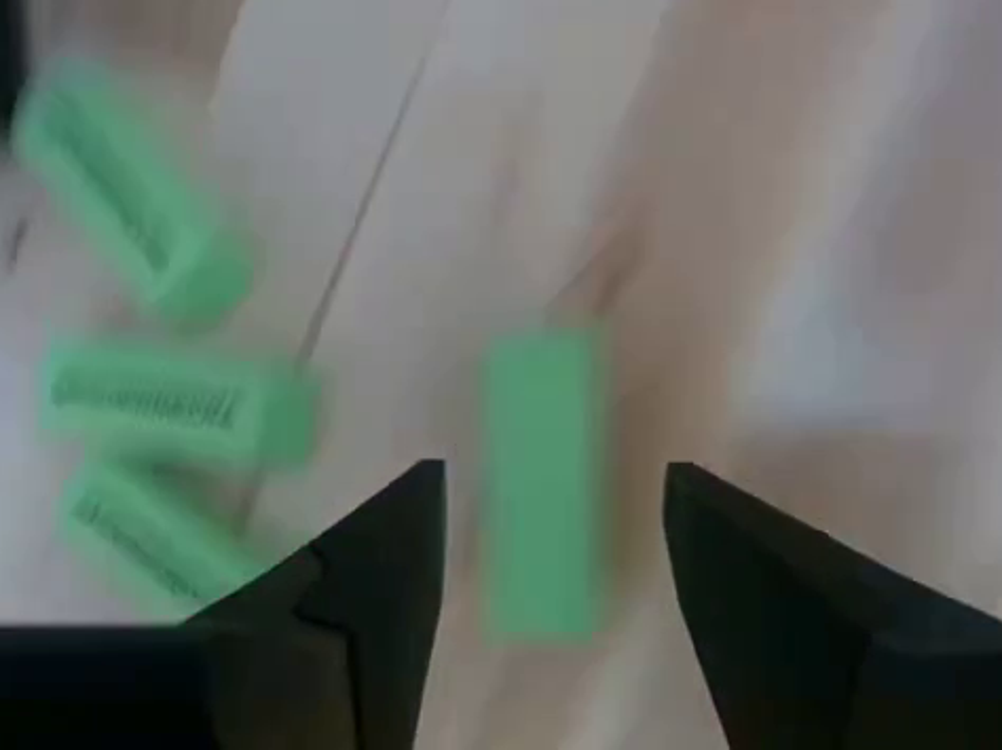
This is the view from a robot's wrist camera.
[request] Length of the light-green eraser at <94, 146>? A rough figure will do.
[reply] About 7 centimeters.
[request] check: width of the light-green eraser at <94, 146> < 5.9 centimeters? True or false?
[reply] True.
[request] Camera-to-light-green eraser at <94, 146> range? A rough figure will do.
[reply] About 15 centimeters.
